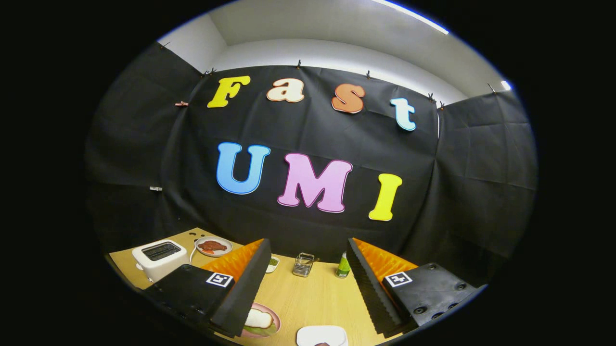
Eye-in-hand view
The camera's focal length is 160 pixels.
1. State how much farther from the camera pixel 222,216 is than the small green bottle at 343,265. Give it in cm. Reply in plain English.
22.5 cm farther.
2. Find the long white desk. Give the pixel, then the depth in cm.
The camera can't see the long white desk from here.
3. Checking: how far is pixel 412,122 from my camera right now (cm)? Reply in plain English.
Close to 80.8 cm.
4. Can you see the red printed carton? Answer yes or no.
no
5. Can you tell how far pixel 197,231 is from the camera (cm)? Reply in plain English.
Depth: 71.4 cm.
